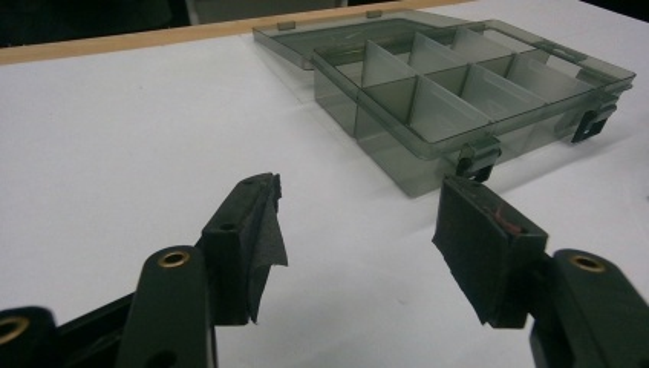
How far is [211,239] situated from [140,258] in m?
0.186

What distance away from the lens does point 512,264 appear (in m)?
0.072

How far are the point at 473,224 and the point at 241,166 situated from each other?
244 millimetres

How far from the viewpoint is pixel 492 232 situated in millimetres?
76

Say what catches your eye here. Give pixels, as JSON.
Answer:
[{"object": "box", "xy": [467, 92]}]

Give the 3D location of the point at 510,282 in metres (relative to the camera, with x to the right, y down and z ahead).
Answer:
(0.041, 0.022, 0.073)

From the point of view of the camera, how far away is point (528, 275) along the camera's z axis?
0.238 feet

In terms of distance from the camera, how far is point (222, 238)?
71mm

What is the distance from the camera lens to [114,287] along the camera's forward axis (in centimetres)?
20.7

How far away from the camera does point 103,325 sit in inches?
2.53

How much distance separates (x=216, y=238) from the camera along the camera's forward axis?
0.071 m

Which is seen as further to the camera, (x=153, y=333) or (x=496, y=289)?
(x=496, y=289)

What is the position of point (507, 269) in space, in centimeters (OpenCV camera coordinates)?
(4.0, 1.9, 7.2)

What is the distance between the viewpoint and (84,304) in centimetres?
20.0
